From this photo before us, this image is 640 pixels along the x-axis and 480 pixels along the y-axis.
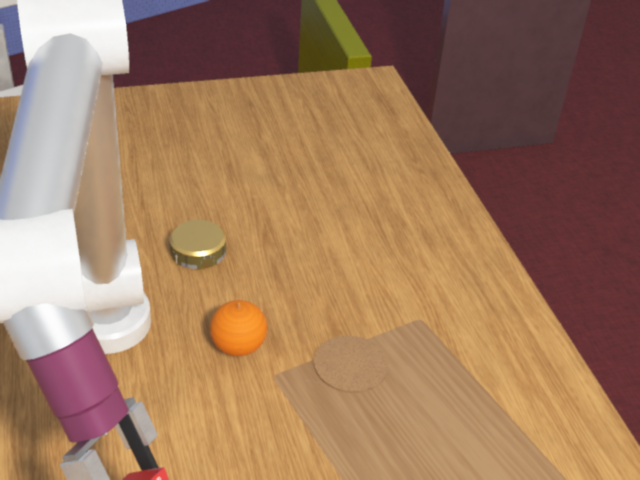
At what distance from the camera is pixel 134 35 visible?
3.619m

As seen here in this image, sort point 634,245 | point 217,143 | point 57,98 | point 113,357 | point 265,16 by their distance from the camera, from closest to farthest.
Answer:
point 57,98 < point 113,357 < point 217,143 < point 634,245 < point 265,16

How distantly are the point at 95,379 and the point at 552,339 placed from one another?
0.737m

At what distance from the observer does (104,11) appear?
0.849 metres

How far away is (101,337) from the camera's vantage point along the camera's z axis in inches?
46.93

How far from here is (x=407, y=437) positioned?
1.136m

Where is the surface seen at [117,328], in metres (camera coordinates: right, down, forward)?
(-0.270, 0.118, 1.204)

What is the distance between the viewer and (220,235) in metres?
1.365

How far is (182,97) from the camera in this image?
1729 mm

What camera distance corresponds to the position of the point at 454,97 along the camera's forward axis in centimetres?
294.4

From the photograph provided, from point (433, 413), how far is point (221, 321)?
0.301 meters

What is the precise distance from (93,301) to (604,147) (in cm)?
243.8

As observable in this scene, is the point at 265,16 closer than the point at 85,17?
No

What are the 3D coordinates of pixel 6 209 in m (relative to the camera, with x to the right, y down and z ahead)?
(-0.261, -0.025, 0.753)

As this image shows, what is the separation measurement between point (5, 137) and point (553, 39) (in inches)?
74.94

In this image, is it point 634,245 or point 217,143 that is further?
point 634,245

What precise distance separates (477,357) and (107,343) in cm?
50.3

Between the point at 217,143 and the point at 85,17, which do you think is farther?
the point at 217,143

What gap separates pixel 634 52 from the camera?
3763mm

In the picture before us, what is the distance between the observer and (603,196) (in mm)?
2959

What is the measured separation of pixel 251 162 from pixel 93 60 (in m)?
0.735

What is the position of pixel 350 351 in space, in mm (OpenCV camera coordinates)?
(42, 153, 1238)

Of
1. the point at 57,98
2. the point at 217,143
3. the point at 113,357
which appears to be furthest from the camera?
the point at 217,143
